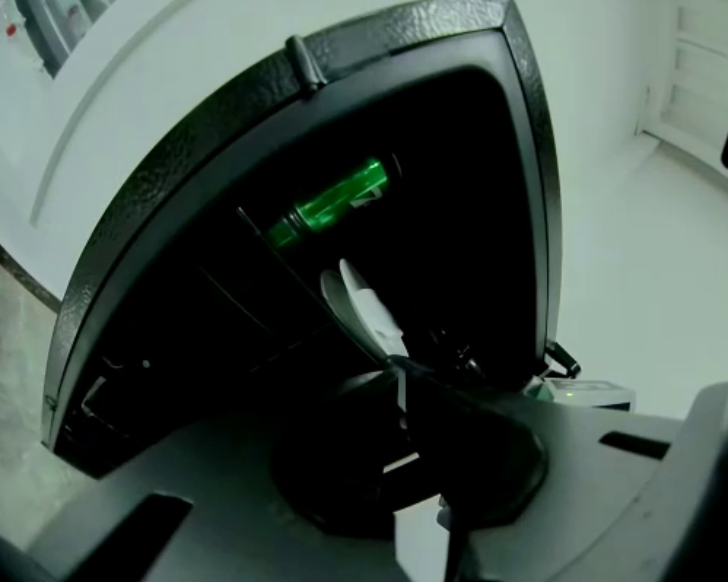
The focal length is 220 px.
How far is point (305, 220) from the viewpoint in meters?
0.209

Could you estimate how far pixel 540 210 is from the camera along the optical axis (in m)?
0.101

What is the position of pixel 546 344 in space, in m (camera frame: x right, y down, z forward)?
(0.202, 0.067, 0.198)

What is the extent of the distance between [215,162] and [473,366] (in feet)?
0.987

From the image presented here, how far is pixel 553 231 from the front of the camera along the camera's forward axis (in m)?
0.111

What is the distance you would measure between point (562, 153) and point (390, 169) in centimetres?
76.5

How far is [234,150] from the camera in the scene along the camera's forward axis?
0.064m

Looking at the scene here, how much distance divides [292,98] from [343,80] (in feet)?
0.062

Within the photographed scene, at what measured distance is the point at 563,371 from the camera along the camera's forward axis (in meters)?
0.218

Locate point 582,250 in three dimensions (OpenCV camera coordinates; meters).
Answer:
(0.739, -0.122, 0.526)

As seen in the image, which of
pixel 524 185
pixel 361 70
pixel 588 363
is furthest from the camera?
pixel 588 363

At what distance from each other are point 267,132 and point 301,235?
15.9 cm

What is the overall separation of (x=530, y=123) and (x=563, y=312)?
72.8cm

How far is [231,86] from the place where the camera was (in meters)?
0.053

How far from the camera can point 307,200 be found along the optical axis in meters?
0.197

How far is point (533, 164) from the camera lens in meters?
0.085

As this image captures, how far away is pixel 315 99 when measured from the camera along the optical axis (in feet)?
0.196

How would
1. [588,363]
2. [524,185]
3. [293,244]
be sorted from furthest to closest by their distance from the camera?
1. [588,363]
2. [293,244]
3. [524,185]

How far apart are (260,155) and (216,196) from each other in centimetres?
2.3

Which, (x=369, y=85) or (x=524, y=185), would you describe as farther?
(x=524, y=185)

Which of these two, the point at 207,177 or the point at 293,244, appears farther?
the point at 293,244

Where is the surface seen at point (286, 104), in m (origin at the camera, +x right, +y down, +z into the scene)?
(-0.029, -0.062, 0.059)

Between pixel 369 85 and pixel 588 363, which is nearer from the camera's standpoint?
pixel 369 85
